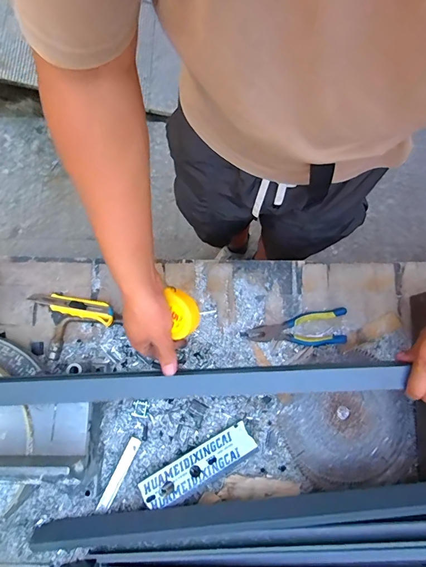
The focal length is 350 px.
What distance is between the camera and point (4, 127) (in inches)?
59.97

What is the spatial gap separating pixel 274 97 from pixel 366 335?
1.656 feet

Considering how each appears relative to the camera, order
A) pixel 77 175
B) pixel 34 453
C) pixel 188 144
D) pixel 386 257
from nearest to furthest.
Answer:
pixel 77 175 < pixel 34 453 < pixel 188 144 < pixel 386 257

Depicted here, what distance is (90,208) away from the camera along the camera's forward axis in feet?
1.235

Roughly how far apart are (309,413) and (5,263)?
654 mm

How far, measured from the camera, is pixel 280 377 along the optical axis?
21.91 inches

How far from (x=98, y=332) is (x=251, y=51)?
0.542 metres

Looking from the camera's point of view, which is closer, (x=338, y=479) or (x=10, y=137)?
(x=338, y=479)

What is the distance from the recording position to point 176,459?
2.043 feet

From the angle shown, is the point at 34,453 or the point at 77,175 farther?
the point at 34,453

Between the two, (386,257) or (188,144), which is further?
(386,257)

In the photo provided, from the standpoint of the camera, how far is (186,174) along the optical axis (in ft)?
2.234

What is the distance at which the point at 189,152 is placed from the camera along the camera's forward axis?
2.089ft

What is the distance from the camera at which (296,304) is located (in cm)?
68.5

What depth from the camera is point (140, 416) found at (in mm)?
639

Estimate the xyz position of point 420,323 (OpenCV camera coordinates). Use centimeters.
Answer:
(39.4, 7.7, 66.1)

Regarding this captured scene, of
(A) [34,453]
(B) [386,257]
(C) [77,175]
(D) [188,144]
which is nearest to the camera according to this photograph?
(C) [77,175]

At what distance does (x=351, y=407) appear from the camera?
25.71 inches

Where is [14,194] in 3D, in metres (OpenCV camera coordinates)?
(-0.829, -0.374, 1.457)

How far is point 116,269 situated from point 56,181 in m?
1.250

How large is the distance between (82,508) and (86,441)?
139 millimetres

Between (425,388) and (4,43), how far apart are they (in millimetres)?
1776

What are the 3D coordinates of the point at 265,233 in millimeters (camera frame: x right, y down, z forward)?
(144, -138, 954)
